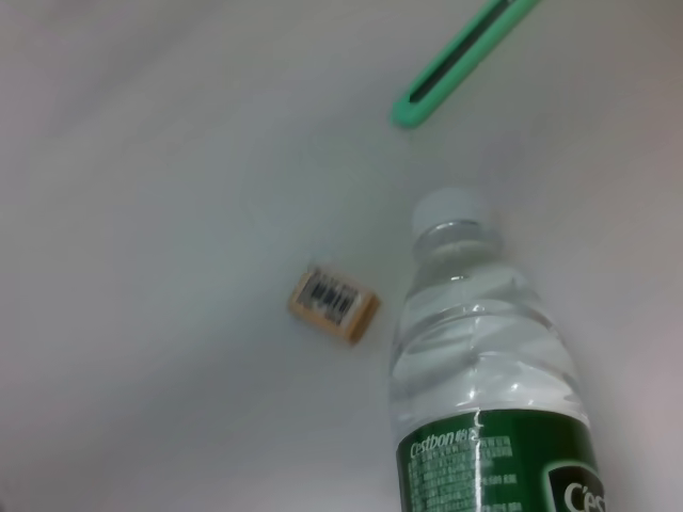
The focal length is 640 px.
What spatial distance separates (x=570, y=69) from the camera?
0.910 ft

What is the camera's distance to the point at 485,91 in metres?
0.285

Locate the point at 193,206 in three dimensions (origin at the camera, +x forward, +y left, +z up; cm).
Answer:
(30.8, 7.4, 2.4)

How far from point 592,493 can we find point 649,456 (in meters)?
0.077

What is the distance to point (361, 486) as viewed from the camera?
9.50 inches

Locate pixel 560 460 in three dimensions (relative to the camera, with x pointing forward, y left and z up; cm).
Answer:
(15.3, -5.0, -4.8)

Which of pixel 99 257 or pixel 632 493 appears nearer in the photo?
pixel 632 493

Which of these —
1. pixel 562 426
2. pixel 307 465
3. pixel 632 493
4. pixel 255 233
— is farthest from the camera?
pixel 255 233

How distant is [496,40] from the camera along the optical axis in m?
0.287

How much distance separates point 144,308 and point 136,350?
0.063ft

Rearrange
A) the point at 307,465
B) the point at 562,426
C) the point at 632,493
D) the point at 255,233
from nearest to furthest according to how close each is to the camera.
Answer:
1. the point at 562,426
2. the point at 632,493
3. the point at 307,465
4. the point at 255,233

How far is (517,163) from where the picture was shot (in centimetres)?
26.9

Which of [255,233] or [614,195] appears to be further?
[255,233]

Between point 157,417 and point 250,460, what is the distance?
0.154 feet

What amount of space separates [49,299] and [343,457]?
0.165 m

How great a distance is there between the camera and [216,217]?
302mm

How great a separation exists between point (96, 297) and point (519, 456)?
0.726ft

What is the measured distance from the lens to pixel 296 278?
0.916ft

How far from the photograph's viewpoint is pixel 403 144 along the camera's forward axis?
0.288 meters

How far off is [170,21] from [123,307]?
164 mm

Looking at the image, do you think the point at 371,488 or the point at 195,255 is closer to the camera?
the point at 371,488

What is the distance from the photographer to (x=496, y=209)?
0.867 ft

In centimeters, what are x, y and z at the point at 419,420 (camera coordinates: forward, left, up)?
(17.1, -1.9, -4.3)
